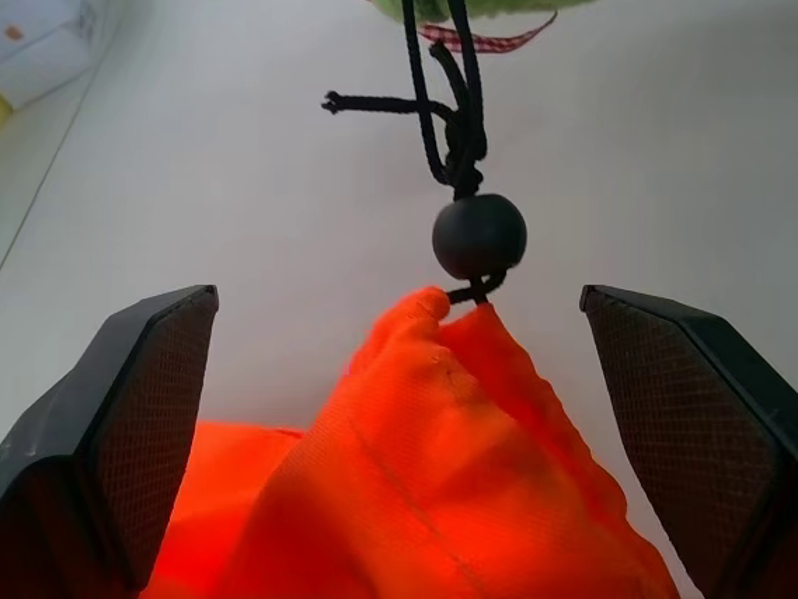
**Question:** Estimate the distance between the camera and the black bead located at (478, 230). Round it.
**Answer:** 4 in

